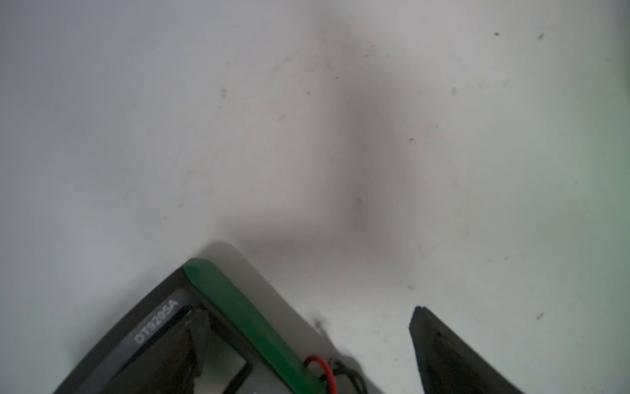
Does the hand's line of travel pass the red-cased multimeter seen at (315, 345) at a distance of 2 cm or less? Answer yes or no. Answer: not visible
